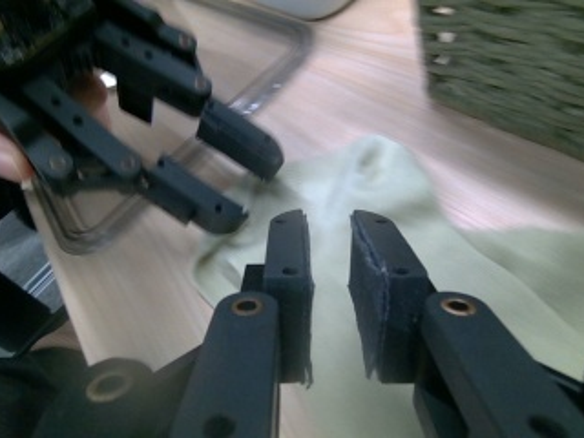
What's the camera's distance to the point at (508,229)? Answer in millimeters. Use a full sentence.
Seen from the camera, the point at (508,229) lies at a depth of 143 mm.
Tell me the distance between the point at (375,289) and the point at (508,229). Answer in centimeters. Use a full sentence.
Measured point to point, the point at (375,289) and the point at (508,229) are 9.0 cm apart.
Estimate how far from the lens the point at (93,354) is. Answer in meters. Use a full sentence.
From the viewpoint of this photo, the point at (93,354) is 0.185 m away.
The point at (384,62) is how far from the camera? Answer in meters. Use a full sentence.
In camera coordinates, the point at (384,62) has a depth of 0.214 m.
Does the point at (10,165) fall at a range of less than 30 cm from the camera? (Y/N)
Y
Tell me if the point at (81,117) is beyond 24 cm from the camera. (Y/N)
N
